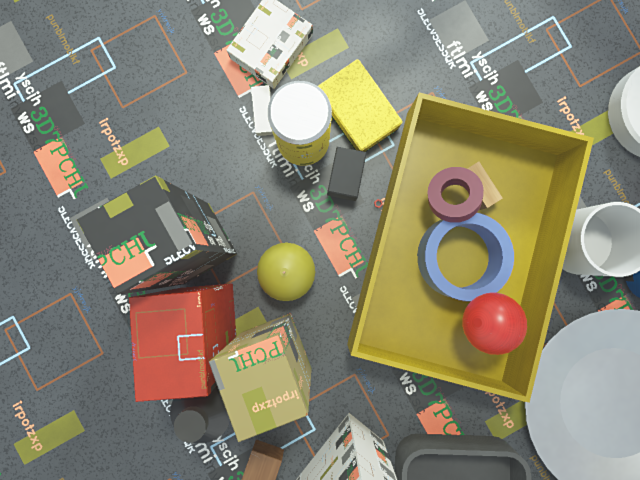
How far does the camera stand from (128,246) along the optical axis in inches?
16.47

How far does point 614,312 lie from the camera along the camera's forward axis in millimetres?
601

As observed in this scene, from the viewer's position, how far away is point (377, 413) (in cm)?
61.6

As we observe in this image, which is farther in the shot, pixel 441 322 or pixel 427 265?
pixel 441 322

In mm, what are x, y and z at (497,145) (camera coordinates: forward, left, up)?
(628, -222, 118)

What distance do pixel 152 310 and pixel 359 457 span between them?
0.239 meters

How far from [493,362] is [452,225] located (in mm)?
183

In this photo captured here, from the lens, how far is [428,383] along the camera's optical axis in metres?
0.617

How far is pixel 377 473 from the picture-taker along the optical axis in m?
0.474

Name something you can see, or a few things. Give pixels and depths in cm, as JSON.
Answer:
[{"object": "block", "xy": [260, 109], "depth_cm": 61.6}]

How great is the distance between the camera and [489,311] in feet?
1.718

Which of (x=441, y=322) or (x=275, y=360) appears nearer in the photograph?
(x=275, y=360)

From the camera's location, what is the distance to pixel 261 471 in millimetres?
576

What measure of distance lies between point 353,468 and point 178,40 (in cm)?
53.9

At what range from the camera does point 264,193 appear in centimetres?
62.8

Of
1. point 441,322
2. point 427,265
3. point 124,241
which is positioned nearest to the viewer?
point 124,241

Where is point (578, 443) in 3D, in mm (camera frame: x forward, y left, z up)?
(610, -315, -248)

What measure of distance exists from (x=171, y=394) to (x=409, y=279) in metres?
0.311
